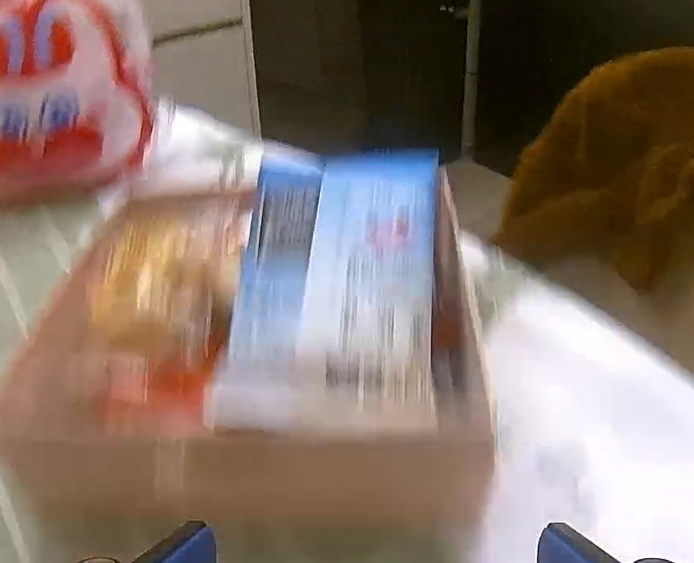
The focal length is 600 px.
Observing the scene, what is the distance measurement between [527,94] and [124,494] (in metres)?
2.15

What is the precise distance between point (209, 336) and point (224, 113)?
1.30 metres

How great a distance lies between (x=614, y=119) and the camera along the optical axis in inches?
23.28

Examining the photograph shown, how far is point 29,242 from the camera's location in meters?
0.45

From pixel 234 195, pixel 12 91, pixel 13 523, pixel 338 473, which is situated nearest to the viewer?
pixel 338 473

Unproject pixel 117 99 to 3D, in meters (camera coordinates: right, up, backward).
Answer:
(-0.198, 0.164, -0.483)

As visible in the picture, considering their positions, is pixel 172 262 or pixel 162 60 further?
pixel 162 60

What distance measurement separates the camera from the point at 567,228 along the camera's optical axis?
2.080ft

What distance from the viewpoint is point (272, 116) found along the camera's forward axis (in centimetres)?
279.5

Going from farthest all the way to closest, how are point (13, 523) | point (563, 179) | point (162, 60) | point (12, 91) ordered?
point (162, 60) > point (563, 179) > point (12, 91) > point (13, 523)

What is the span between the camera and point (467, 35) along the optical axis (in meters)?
2.18

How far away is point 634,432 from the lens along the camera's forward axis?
25.7 cm

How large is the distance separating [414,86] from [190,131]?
1.85 meters

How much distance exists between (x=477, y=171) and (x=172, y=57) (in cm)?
139.4

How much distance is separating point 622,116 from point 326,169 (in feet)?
1.40

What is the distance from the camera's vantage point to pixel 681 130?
540mm

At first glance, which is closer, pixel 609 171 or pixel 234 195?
pixel 234 195

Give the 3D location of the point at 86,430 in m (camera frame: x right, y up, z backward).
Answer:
(-0.094, -0.050, -0.197)

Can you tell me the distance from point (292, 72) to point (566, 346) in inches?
108.72

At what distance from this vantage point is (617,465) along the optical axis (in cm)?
24.3

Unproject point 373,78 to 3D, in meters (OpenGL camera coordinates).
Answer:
(0.100, 0.836, -2.370)

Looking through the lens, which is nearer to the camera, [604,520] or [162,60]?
[604,520]

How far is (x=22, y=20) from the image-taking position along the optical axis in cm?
43.1
